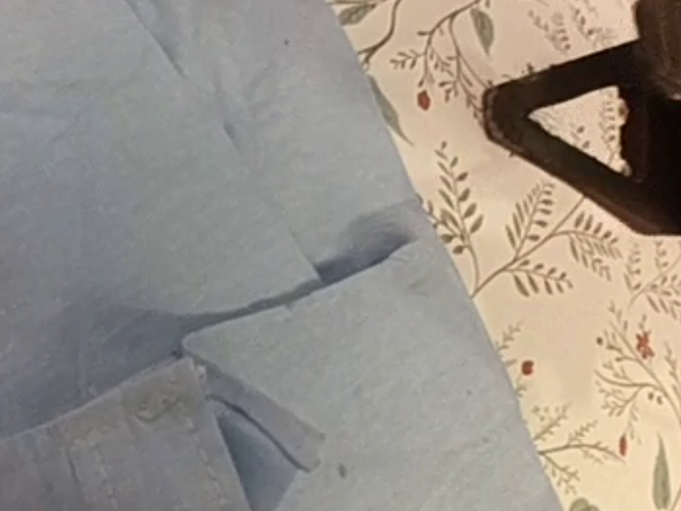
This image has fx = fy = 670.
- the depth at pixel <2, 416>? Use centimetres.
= 13.8
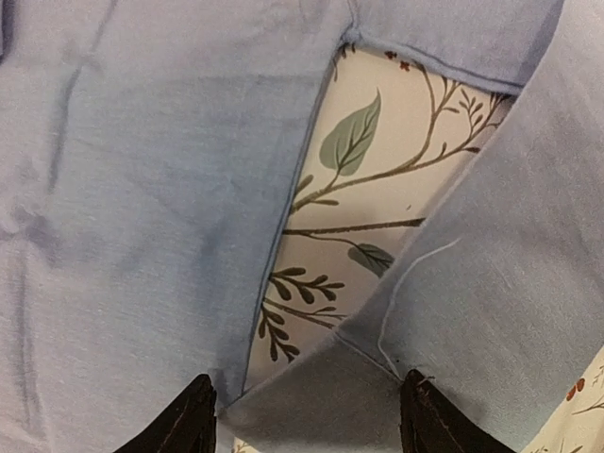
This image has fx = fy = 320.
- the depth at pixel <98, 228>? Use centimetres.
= 9.6
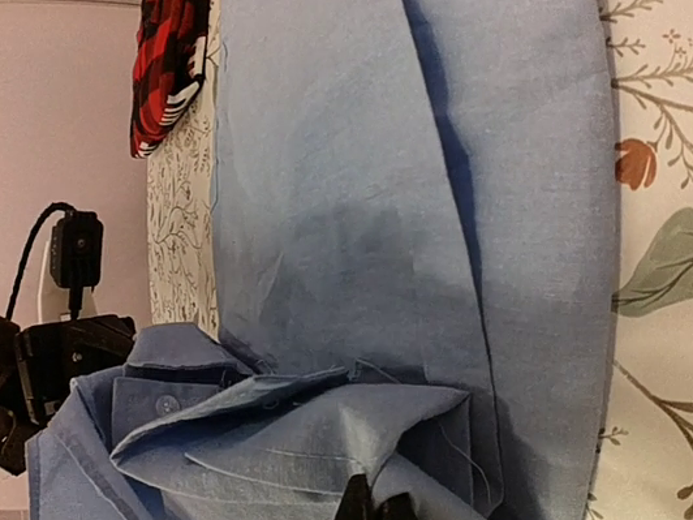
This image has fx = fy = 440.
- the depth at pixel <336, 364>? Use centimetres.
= 17.5
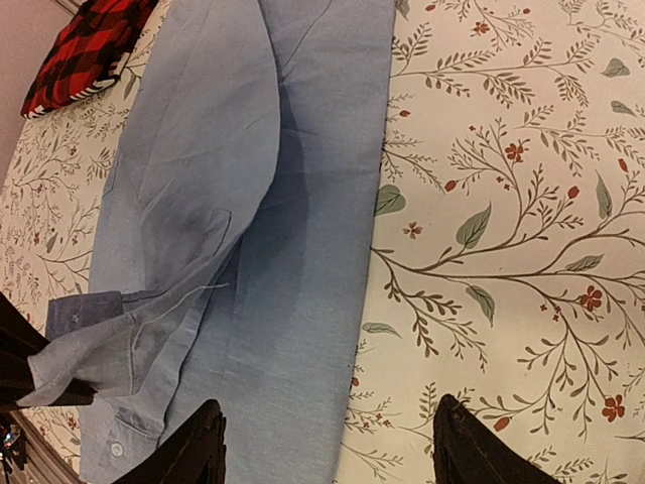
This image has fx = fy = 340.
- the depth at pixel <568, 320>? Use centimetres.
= 16.8
